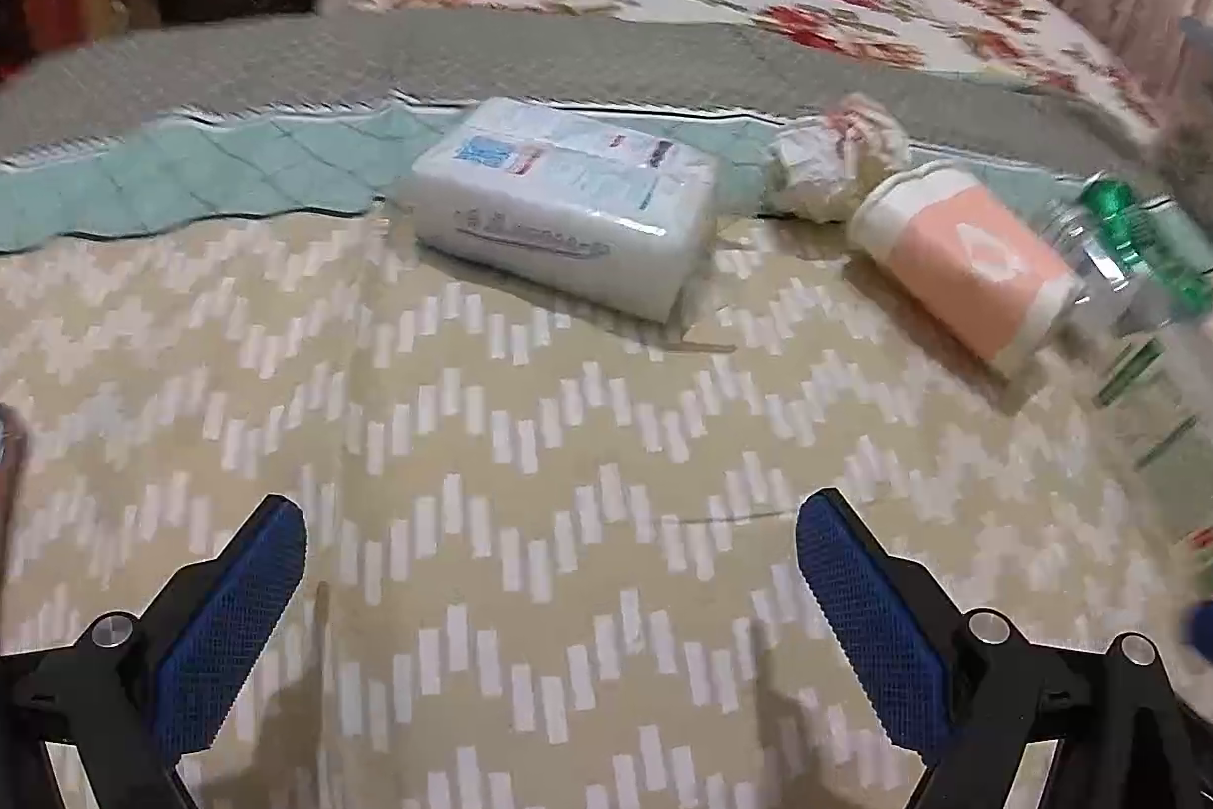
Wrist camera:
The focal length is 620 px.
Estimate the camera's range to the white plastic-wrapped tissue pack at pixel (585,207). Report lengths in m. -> 0.197
